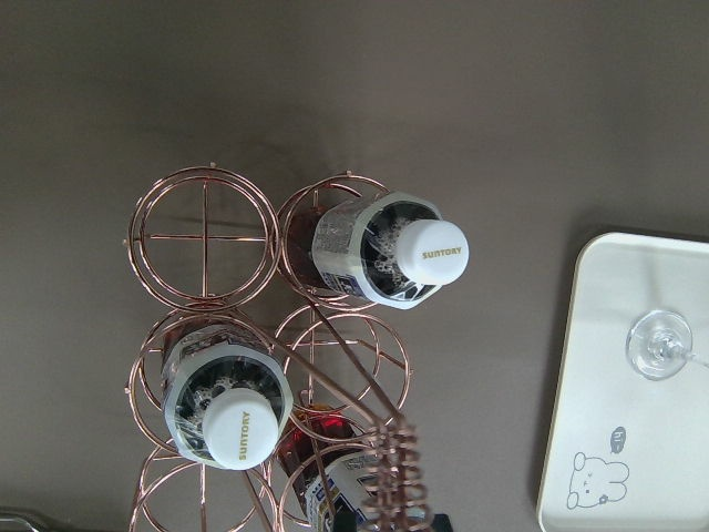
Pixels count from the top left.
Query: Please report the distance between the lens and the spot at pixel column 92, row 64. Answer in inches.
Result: 16 in or so.
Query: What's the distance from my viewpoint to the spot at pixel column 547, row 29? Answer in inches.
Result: Looks like 18 in.
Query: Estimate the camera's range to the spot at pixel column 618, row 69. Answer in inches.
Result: The camera is 18 in from the spot at pixel column 618, row 69.
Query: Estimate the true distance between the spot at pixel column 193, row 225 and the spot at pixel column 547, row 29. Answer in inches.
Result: ~14 in
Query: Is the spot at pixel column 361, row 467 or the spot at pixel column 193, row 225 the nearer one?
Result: The spot at pixel column 361, row 467, I think.
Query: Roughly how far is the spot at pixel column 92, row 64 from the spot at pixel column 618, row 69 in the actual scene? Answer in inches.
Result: Straight line: 18 in.
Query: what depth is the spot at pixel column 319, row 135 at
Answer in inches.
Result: I'd estimate 17 in.
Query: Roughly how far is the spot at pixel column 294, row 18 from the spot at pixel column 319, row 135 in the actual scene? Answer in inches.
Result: 4 in or so.
